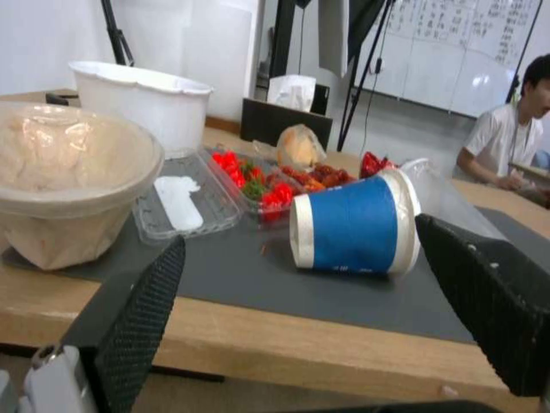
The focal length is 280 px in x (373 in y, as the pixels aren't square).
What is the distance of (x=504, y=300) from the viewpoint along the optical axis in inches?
2.86

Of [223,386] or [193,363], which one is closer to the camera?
[193,363]

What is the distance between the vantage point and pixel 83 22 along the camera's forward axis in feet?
2.28

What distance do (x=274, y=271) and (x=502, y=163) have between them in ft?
7.06

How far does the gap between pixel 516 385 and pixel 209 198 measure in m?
0.31

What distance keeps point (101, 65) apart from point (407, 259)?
1.776 ft

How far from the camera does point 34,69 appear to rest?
2.352 ft

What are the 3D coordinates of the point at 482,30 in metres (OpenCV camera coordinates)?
(1.795, -1.188, 2.421)

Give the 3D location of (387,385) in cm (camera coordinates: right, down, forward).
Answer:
(8.0, 9.5, 20.2)

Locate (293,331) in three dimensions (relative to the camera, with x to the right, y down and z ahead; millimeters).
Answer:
(13, 68, 212)

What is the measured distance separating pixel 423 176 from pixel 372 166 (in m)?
0.18

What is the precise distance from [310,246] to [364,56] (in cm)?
251.3

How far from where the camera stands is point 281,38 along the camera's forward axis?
0.88 meters

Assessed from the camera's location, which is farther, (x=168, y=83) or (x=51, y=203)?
(x=168, y=83)

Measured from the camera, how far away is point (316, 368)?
196 mm

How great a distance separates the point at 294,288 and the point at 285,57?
0.77 m

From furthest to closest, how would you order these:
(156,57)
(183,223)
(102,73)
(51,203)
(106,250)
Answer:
(156,57)
(102,73)
(183,223)
(106,250)
(51,203)

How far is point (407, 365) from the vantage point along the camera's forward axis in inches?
8.15

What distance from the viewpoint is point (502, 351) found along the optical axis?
0.245 ft

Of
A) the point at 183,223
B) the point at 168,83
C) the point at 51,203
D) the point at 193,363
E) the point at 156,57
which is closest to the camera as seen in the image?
the point at 51,203

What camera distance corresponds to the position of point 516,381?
0.07 m

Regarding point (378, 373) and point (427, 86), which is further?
point (427, 86)

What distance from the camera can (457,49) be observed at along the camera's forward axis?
2.45 m
